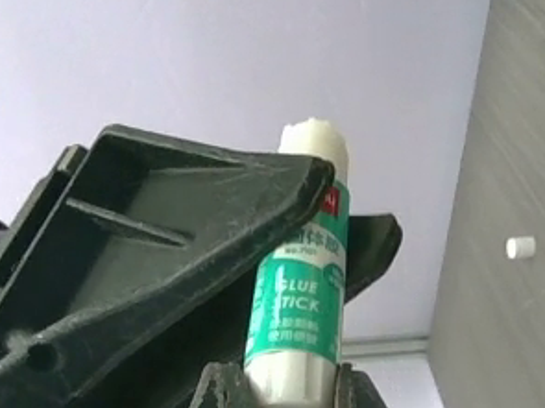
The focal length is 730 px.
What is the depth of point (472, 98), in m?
0.809
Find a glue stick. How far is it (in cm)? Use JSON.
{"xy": [294, 338], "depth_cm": 13.9}
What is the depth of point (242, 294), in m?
0.186
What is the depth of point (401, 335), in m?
1.117
